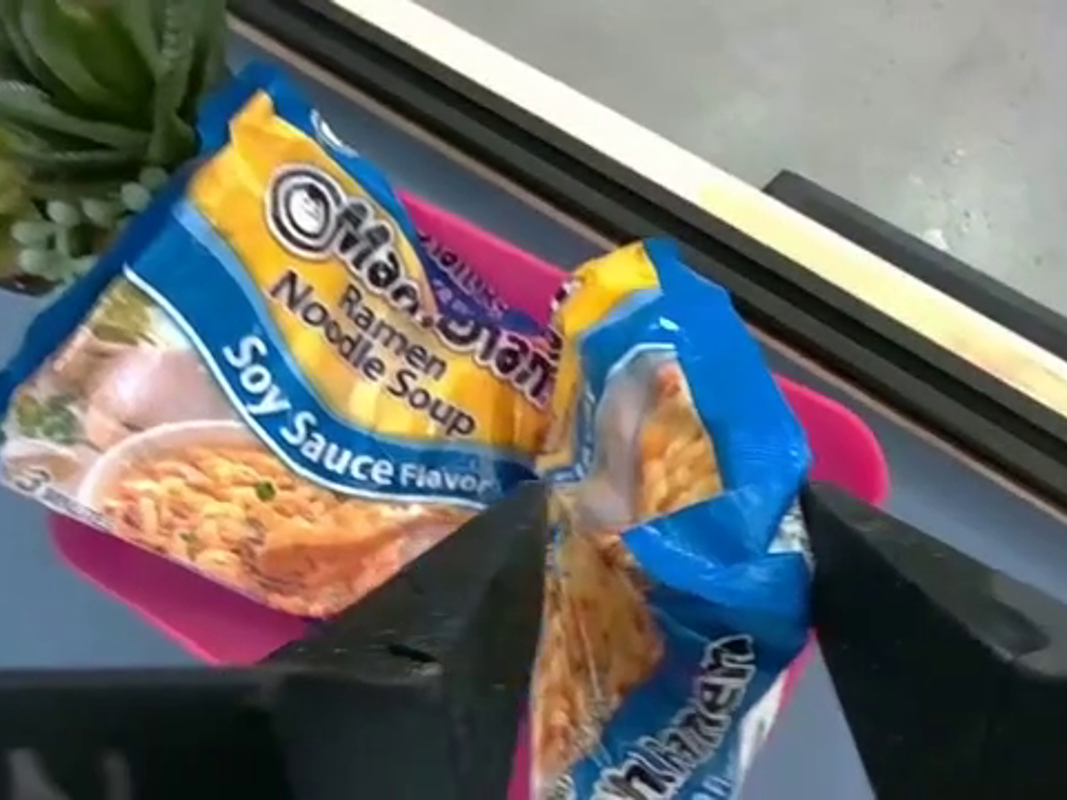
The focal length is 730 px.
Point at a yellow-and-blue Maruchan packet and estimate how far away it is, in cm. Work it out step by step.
Pixel: (265, 401)
Edge pixels: (144, 546), (417, 235)
Span in the image = √((417 − 144)² + (546 − 235)²) = 414 px
True span ≈ 10.3 cm
Distance = focal length × true span / span in the image = 730 × 10.3 / 414 = 18.2 cm
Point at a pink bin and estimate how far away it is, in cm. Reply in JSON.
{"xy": [227, 630], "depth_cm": 19.1}
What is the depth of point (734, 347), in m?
0.11
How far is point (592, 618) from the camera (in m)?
0.10
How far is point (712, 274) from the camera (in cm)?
23.4
